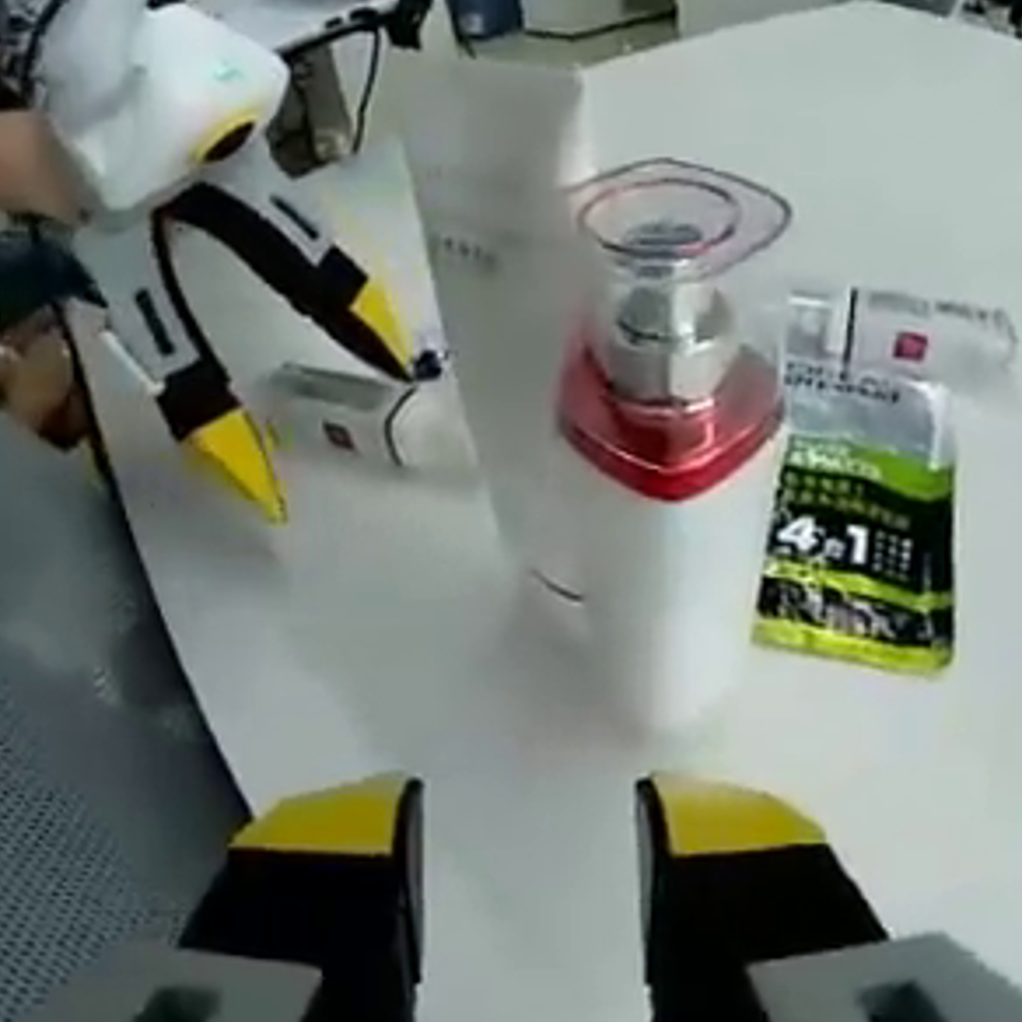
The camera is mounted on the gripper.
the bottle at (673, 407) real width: 4.2 cm
